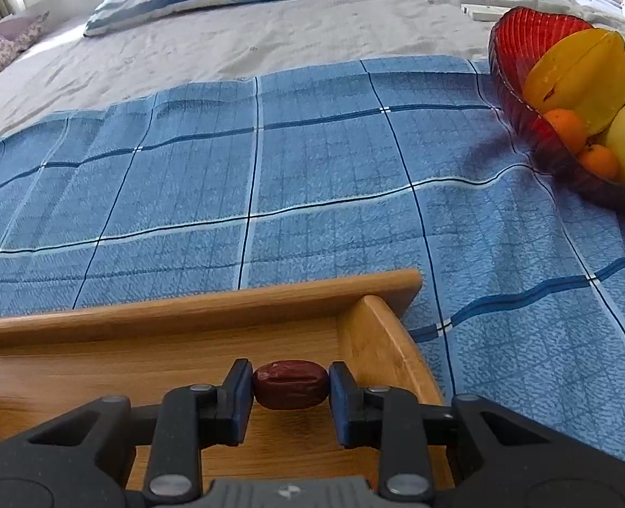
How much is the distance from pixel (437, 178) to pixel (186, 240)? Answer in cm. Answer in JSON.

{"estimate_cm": 17.5}

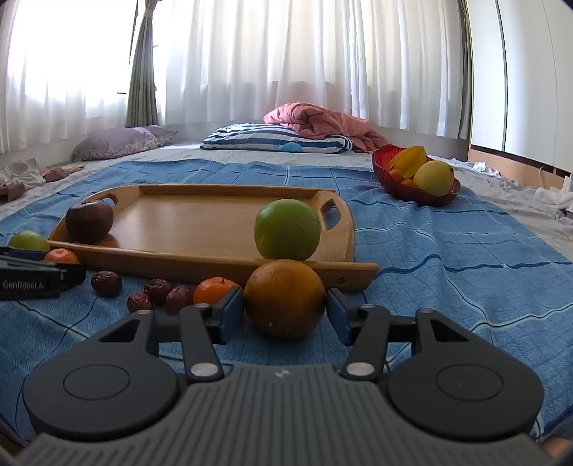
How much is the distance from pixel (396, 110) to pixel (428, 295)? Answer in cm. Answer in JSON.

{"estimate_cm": 175.2}

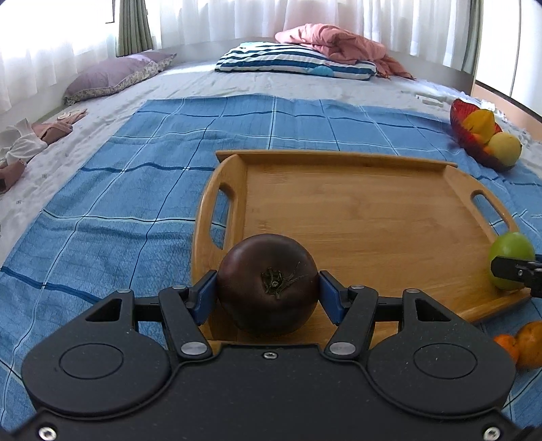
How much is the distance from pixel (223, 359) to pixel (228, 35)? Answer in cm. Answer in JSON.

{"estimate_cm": 169.9}

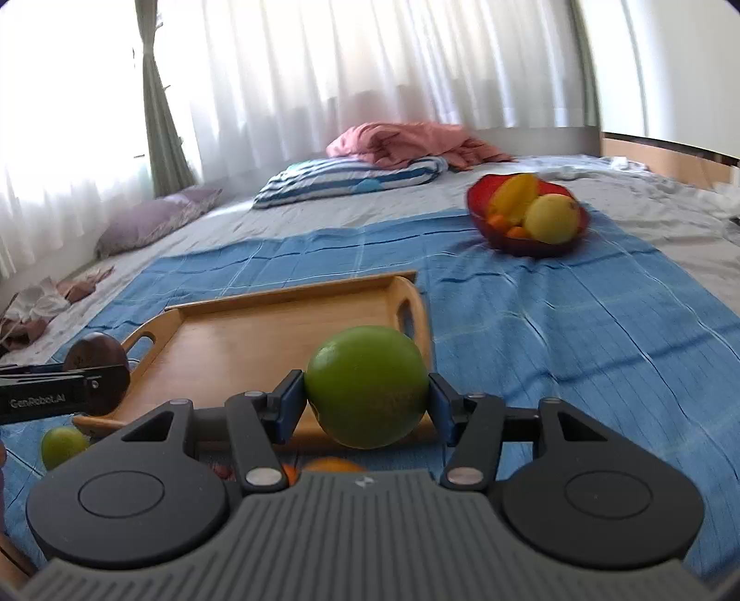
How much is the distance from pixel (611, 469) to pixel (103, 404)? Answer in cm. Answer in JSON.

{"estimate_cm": 28.5}

